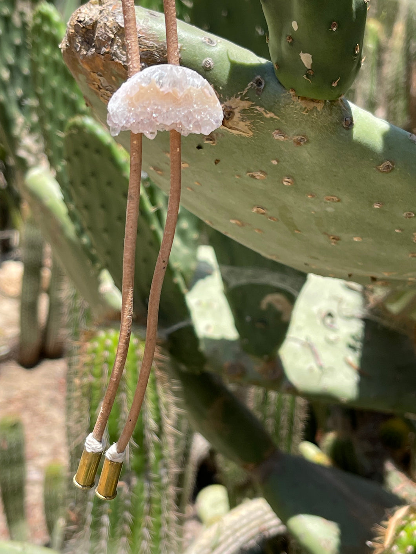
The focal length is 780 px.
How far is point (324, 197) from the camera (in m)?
0.32
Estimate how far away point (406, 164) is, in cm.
30.2
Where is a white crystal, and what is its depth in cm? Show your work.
Location: (165, 102)
Edge pixels: (108, 104), (218, 101)
Size in the image = √((218 − 108)² + (104 − 101)²) = 110 px
Physical size ≈ 3.4 cm
Distance from the camera = focal length × physical size / size in the image = 780 × 3.4 / 110 = 24.1 cm
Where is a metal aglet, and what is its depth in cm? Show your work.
Location: (108, 480)
Edge pixels: (103, 500), (114, 461)
Size in the image = √((114 − 103)² + (500 − 461)²) = 41 px
Physical size ≈ 1.3 cm
Distance from the camera = focal length × physical size / size in the image = 780 × 1.3 / 41 = 24.7 cm
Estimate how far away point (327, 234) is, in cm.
33.8
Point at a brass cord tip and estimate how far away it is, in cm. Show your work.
Location: (87, 469)
Edge pixels: (80, 488), (93, 452)
Size in the image = √((93 − 80)² + (488 − 452)²) = 38 px
Physical size ≈ 1.3 cm
Distance from the camera = focal length × physical size / size in the image = 780 × 1.3 / 38 = 26.7 cm
